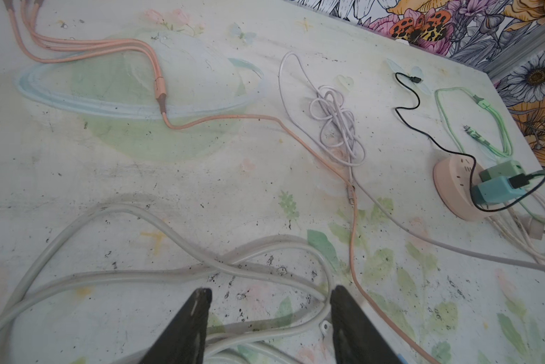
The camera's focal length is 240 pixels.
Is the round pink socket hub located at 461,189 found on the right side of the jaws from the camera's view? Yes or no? yes
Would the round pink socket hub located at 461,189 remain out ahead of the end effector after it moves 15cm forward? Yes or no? yes
